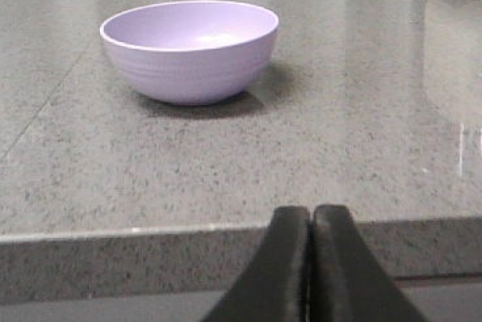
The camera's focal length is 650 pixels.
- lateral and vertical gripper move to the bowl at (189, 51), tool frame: 7.9 cm to the left / 6.2 cm down.
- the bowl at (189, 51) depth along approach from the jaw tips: 31.6 cm.
